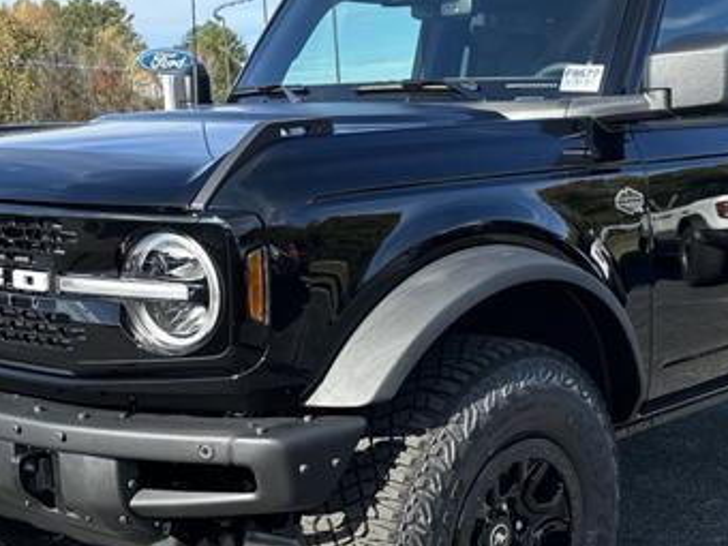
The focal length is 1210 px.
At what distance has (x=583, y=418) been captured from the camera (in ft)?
9.17

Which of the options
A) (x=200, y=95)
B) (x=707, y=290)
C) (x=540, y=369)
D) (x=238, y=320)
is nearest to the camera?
(x=238, y=320)

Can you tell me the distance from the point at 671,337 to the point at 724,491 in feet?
4.51

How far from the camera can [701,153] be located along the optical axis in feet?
10.9

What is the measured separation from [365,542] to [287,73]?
199 cm

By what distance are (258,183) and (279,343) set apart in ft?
1.00

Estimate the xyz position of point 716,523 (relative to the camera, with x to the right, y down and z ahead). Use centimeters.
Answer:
(120, 85, 400)

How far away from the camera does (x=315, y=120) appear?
2.51 meters

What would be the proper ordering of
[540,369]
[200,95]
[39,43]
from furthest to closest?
[39,43], [200,95], [540,369]

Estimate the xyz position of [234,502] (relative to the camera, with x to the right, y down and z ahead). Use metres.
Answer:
(-0.24, 0.43, 2.27)

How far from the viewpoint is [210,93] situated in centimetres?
448

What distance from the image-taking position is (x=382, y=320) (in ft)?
7.91

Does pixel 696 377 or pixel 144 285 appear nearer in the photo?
pixel 144 285

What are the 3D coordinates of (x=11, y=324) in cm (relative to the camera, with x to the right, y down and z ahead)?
(-71, 11, 250)

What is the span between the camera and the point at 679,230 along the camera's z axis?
3231mm

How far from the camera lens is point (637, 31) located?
326 cm

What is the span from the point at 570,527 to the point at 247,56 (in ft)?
6.99

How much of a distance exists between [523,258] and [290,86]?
4.96 feet

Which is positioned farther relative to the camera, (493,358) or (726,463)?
(726,463)

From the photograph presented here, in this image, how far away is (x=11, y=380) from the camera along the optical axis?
255cm

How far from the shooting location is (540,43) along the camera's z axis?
3.39 meters

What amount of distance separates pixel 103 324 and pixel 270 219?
0.38 m

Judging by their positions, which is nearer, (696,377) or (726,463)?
(696,377)
